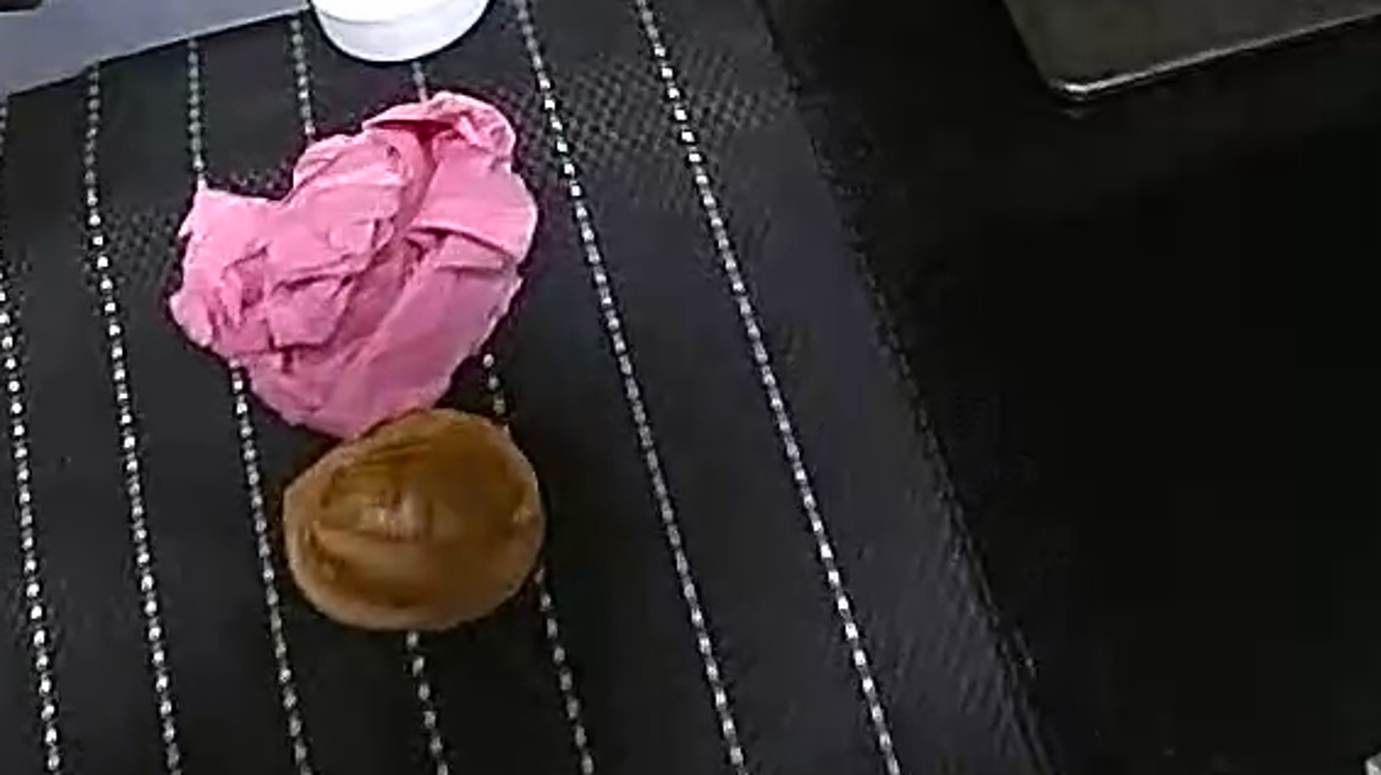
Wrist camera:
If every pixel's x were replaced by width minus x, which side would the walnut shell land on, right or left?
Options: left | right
right
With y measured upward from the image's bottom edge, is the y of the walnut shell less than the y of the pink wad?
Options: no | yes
yes
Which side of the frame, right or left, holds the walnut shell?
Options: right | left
left
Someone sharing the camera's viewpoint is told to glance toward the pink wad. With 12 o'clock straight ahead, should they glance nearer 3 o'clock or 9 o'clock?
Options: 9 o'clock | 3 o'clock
9 o'clock
